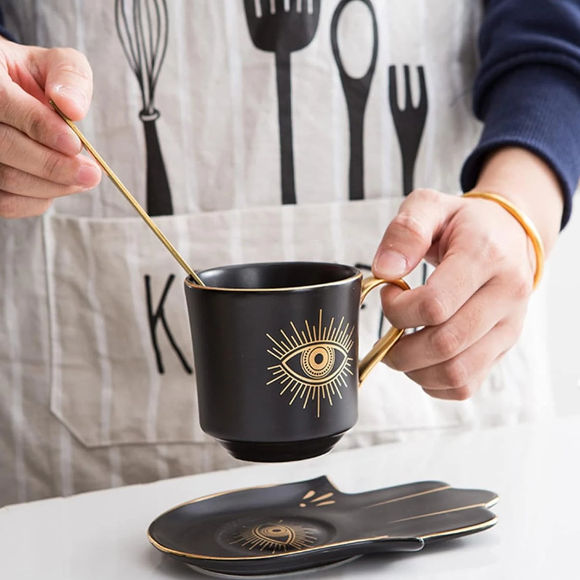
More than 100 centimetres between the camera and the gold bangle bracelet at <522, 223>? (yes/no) No
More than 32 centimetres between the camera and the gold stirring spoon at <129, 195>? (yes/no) Yes
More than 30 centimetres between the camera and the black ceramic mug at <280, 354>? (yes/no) Yes
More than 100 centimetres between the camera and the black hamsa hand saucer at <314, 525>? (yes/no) No
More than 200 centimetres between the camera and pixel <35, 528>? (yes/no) No
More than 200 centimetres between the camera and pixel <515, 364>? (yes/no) No
